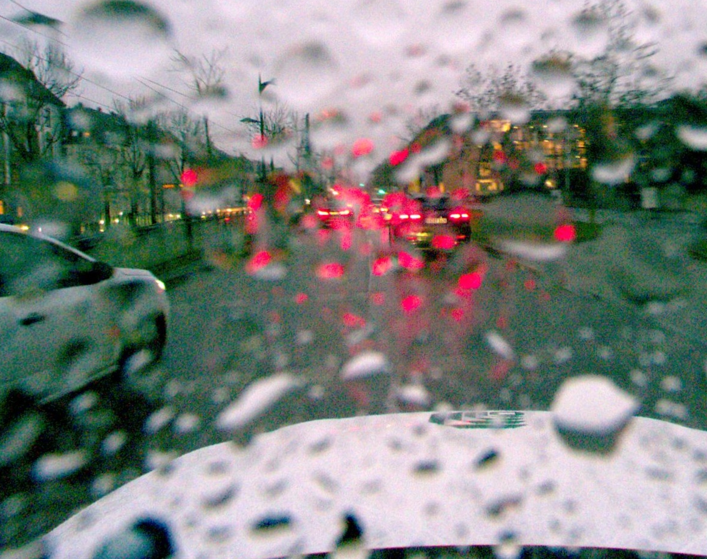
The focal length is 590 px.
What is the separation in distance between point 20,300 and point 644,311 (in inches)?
250

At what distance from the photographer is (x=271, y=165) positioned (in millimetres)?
30354

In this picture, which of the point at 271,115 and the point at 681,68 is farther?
the point at 271,115

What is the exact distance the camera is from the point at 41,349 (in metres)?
4.42

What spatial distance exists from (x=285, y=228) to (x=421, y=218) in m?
15.6

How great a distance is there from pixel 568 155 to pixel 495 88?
1835cm

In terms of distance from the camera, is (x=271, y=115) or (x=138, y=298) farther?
(x=271, y=115)

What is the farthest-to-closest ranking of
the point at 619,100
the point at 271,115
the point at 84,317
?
the point at 271,115, the point at 619,100, the point at 84,317

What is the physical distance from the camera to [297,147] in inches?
1659

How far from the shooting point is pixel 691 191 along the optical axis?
2947 cm

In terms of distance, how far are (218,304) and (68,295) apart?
4.98 meters

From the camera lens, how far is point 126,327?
5.23 metres

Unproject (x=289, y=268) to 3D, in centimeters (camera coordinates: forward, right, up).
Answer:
(1379, -132, 29)

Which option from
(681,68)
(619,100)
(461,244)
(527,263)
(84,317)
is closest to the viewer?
(84,317)

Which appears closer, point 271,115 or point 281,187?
point 271,115

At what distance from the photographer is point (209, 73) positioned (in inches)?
705

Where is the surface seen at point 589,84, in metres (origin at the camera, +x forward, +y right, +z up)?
(17.50, 7.70, 6.19)

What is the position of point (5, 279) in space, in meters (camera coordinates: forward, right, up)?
(4.14, -2.08, 0.04)

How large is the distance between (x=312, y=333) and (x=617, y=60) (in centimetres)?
1537

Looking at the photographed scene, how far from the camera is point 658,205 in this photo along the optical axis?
25852 millimetres

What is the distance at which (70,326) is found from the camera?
184 inches

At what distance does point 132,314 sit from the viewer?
503cm

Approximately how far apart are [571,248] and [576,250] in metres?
0.31
